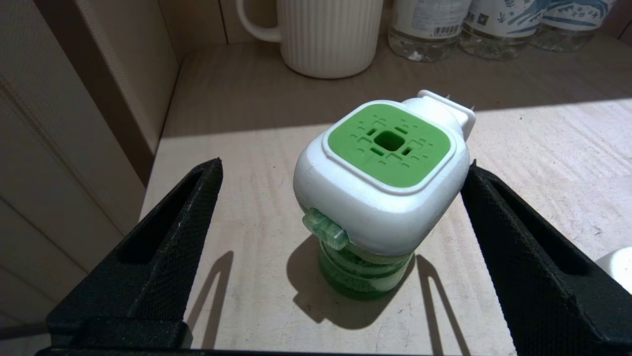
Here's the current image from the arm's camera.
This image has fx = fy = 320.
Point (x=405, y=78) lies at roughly twenty-nine centimetres from the camera.
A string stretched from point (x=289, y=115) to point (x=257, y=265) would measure thirteen centimetres.
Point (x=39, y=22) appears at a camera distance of sixteen centimetres.
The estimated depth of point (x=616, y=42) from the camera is thirty-four centimetres.
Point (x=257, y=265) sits seventeen centimetres from the camera.
